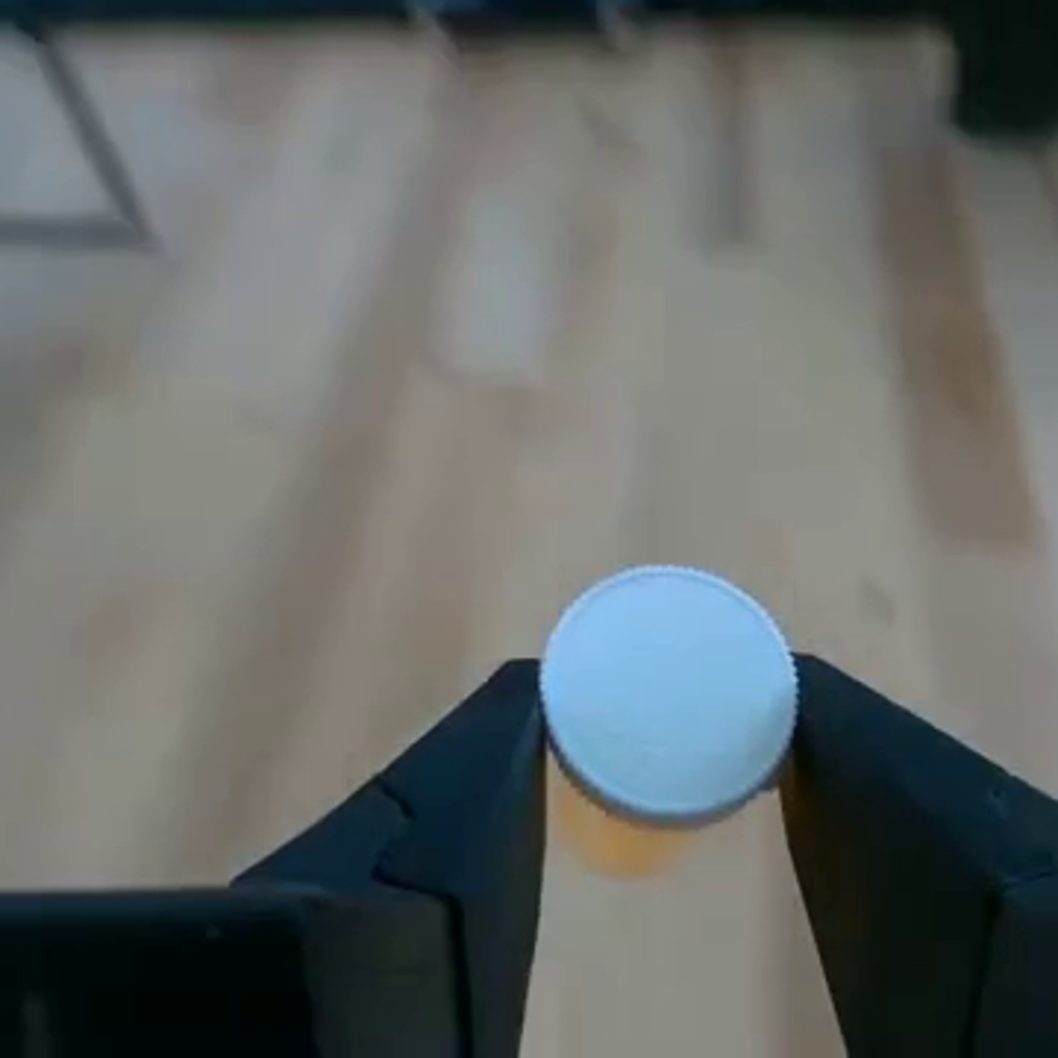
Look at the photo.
Teleop here, how wide is the white cap so I can set the jaws? Use metres.
Answer: Probably around 0.026 metres.
